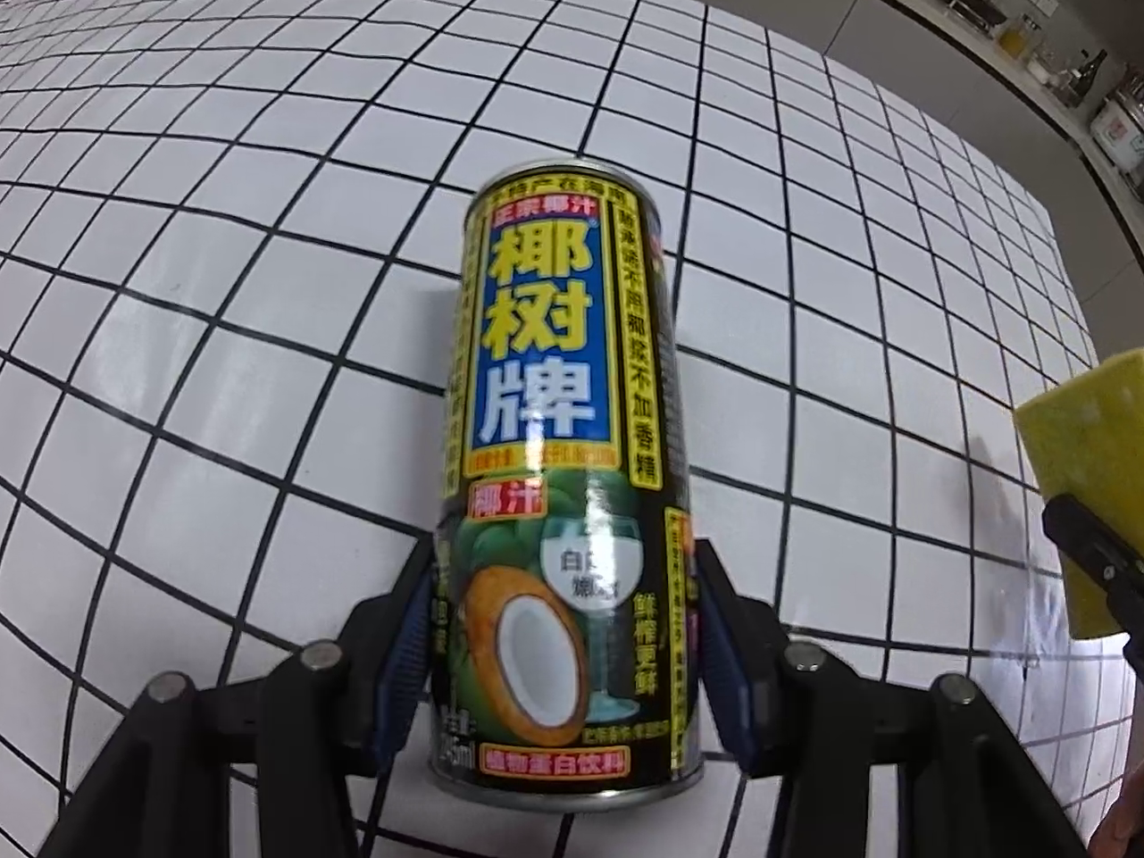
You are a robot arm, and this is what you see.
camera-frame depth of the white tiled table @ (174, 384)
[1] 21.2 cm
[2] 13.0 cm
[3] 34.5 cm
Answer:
[2] 13.0 cm
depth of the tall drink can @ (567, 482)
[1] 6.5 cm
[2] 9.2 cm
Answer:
[2] 9.2 cm
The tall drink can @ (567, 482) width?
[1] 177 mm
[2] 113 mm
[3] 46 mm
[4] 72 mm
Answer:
[3] 46 mm
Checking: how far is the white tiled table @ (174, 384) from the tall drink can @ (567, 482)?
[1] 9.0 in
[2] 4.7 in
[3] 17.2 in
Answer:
[2] 4.7 in
